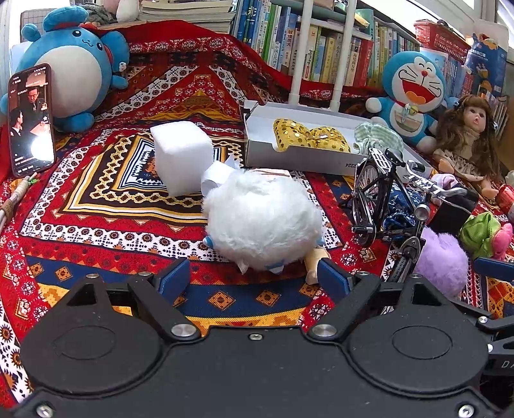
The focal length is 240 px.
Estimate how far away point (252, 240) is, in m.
0.15
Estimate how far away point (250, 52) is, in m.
0.43
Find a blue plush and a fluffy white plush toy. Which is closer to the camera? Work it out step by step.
Blue plush: pixel (83, 60), depth: about 26.5 cm
Fluffy white plush toy: pixel (265, 222), depth: about 15.8 cm
Depths: 15.8 < 26.5
Closer: fluffy white plush toy
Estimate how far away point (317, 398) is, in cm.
3.6
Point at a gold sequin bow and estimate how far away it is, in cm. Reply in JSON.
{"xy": [289, 132], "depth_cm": 29.4}
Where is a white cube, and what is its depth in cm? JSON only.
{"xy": [184, 150], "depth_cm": 20.3}
